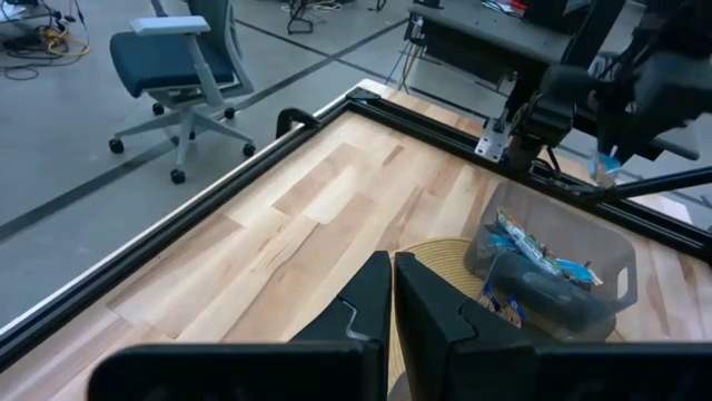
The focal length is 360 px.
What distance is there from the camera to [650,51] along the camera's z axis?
334mm

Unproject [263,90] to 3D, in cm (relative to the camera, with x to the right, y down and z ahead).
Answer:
(-66.4, -77.9, 248.1)

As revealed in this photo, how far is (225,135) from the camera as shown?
2.019 meters

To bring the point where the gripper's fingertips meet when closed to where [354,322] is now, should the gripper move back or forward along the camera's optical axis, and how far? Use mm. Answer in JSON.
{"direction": "back", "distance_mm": 46}

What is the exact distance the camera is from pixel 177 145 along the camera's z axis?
1.888 m

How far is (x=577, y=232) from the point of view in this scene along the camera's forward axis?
1.707 feet

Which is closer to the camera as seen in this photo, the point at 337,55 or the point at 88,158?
the point at 88,158

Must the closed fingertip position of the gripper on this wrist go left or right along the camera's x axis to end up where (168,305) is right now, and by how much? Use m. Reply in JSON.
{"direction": "left", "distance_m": 0.217}

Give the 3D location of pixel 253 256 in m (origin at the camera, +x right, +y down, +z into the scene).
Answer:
(-0.135, 0.067, 0.457)

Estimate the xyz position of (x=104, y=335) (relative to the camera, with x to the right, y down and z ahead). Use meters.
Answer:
(-0.252, 0.131, 0.352)

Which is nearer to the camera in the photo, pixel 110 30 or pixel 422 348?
pixel 422 348

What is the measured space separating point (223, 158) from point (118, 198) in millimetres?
511

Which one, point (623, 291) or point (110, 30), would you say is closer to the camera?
point (623, 291)

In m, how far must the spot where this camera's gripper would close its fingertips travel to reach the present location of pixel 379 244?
0.404

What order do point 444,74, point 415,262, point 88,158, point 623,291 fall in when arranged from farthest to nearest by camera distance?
point 444,74 → point 88,158 → point 623,291 → point 415,262

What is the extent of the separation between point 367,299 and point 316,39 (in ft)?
11.965

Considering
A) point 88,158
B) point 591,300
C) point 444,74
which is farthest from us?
point 444,74

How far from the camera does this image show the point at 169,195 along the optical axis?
1627 mm

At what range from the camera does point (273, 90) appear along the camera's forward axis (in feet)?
8.222

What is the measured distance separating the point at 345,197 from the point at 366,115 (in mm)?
270

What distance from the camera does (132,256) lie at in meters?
0.410

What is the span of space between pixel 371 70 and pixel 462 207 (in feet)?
8.820

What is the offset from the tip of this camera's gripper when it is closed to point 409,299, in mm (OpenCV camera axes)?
(1, 2, -29)

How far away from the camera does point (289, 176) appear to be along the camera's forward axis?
0.582m

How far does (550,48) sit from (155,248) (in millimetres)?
992

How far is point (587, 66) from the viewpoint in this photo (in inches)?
22.23

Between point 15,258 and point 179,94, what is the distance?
87.0cm
